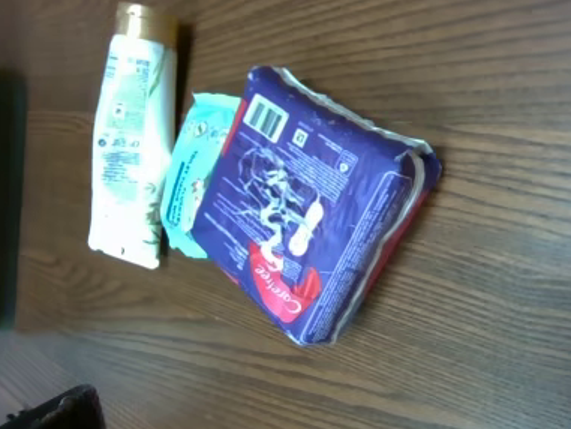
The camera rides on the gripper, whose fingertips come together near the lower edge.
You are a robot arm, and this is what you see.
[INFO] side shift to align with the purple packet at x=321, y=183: 0.9 cm to the left
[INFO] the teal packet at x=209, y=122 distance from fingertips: 30.6 cm
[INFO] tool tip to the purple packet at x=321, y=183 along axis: 17.8 cm
